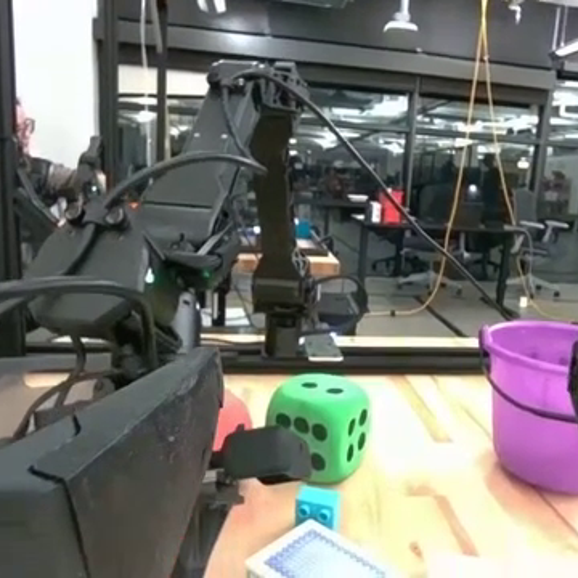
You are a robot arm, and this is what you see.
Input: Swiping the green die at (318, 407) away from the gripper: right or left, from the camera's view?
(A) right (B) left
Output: B
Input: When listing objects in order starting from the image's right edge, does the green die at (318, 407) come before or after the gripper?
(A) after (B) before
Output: A
